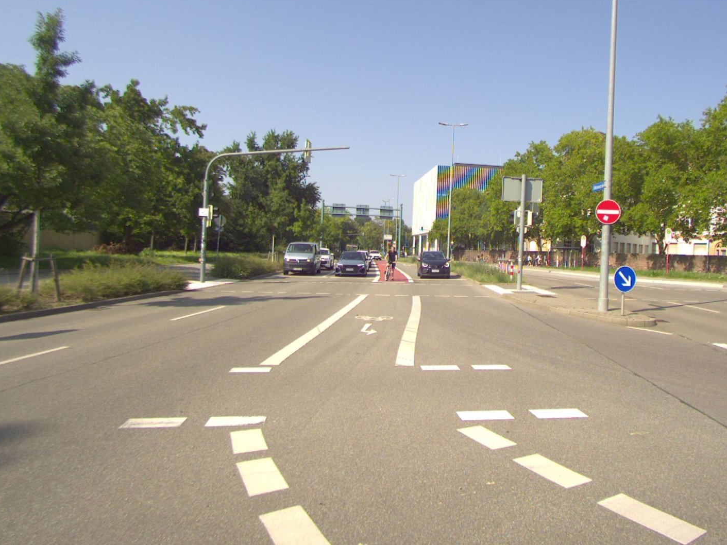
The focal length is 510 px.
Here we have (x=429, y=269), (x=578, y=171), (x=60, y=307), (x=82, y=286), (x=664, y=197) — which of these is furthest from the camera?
(x=578, y=171)

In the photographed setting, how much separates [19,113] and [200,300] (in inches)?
240

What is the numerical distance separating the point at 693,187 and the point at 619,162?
36.2ft

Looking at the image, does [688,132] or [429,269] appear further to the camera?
[688,132]

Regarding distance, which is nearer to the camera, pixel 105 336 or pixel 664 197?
pixel 105 336

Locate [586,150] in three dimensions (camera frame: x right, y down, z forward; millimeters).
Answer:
(27931, -14686, 62033)

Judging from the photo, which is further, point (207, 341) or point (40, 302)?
point (40, 302)

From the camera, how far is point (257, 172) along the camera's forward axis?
3007 inches

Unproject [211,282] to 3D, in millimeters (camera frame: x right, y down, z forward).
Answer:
(-6250, 393, 21543)

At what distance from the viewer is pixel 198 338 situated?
862 centimetres

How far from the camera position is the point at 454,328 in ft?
33.1

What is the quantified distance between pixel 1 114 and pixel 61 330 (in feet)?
17.7

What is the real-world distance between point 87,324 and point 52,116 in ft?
16.8

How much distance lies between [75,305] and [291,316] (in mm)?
5405

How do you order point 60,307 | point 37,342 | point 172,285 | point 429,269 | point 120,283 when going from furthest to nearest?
point 429,269
point 172,285
point 120,283
point 60,307
point 37,342

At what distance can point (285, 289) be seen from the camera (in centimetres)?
1913

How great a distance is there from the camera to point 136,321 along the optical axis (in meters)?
10.6

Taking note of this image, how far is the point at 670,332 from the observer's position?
9530 millimetres

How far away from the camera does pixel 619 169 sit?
179ft

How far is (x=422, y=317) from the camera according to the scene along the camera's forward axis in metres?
11.7

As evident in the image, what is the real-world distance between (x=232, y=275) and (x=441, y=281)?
10.1m

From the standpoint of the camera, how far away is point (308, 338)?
345 inches

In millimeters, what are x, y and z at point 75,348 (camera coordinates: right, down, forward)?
(-4156, 1062, 7702)
